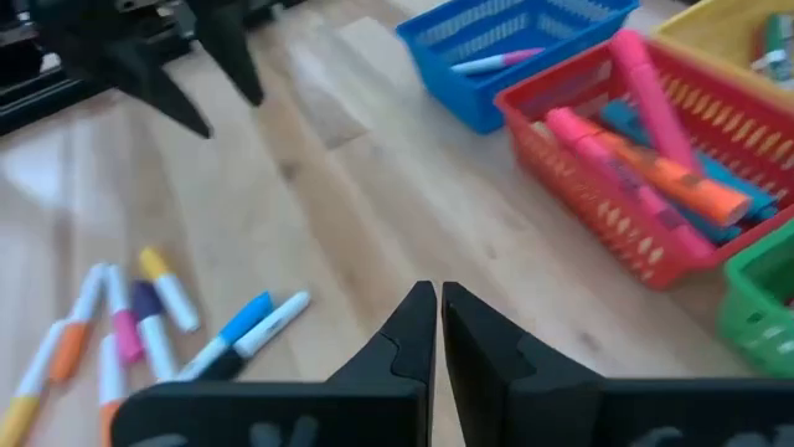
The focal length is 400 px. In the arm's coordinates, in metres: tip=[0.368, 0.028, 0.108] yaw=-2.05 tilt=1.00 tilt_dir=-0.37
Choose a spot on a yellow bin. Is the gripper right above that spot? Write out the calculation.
Yellow bin: at (710, 32)
Where the gripper would land: (457, 402)
Offset right in the picture ~ 0.207 m
Offset up in the picture ~ 0.241 m
Picture right, in the arm's axes = (cos(yaw), sin(yaw)) = (cos(-2.05), sin(-2.05)) = (-0.461, -0.887)
Picture up, in the arm's axes = (-sin(yaw), cos(yaw)) = (0.887, -0.461)
Move = offset right * picture right + offset up * picture up = 0.207 * (-0.461, -0.887) + 0.241 * (0.887, -0.461) = (0.118, -0.295) m
Goal = tip + move = (0.368, 0.028) + (0.118, -0.295) = (0.486, -0.267) m
Length of the move = sqrt(0.118**2 + (-0.295)**2) = 0.318 m
Lined up (within 0.02 m)? 0.318 >= 0.02, so no
